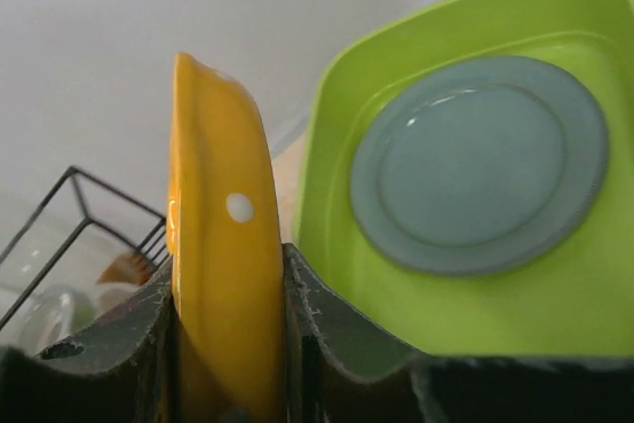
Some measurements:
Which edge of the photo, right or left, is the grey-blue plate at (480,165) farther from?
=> left
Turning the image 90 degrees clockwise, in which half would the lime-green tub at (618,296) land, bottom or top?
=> bottom
